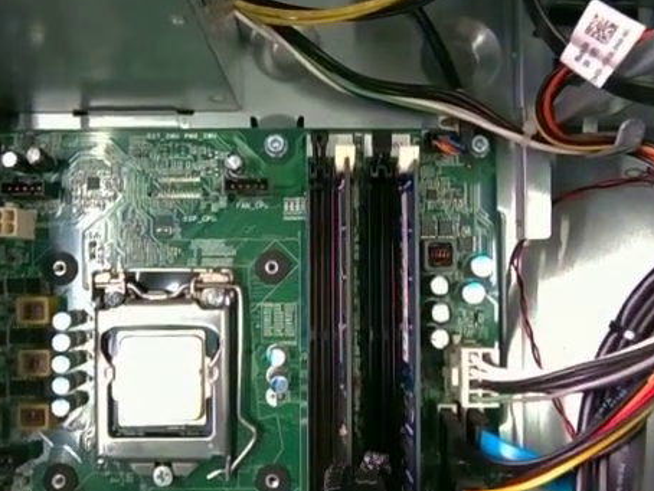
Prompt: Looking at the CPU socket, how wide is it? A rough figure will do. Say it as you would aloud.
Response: Two inches.

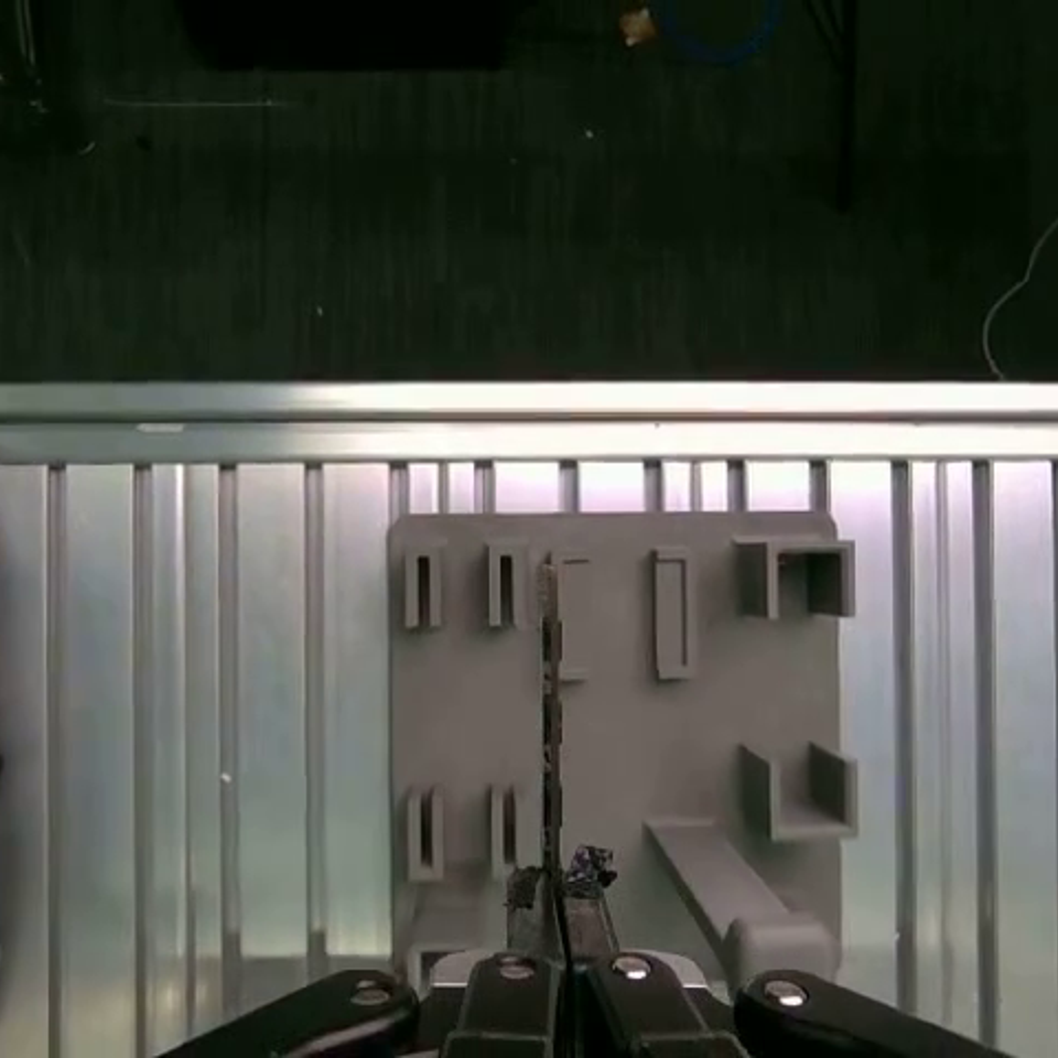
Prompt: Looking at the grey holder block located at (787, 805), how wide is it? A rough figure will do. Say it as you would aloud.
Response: Two inches.

